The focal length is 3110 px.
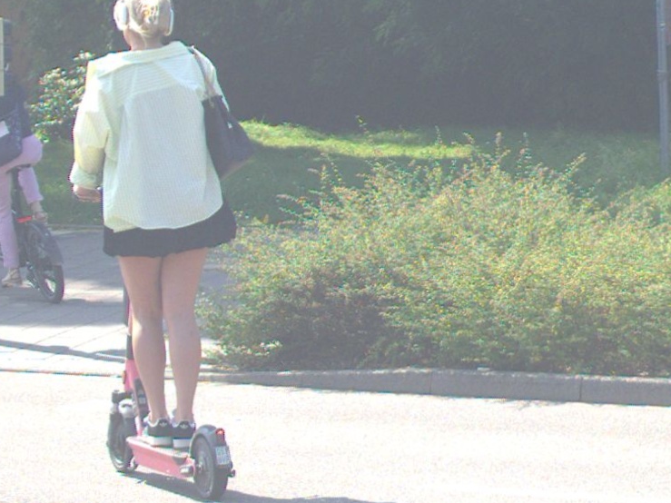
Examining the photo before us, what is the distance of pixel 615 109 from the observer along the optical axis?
33703 mm

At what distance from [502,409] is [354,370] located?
4.66 ft

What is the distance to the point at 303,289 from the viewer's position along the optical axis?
16043 mm

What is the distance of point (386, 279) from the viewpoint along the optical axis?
16021 millimetres

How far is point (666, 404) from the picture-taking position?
1483cm

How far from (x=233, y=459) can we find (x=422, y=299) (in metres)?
4.19

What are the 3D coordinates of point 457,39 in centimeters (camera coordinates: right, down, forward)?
(136, -235, 3478)

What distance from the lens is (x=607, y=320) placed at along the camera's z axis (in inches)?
604

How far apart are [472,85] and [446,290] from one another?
25.1 m

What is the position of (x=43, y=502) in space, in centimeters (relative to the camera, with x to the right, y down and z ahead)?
(-108, 92, 1170)

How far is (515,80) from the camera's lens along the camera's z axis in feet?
122

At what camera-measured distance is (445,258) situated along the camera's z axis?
16.1 m

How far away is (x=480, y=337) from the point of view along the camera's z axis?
15475 mm

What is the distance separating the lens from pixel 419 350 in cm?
1594

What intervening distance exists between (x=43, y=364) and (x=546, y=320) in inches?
128

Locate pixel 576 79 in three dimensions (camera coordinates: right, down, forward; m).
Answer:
(2.63, -1.88, 34.01)

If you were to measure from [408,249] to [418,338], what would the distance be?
0.46m
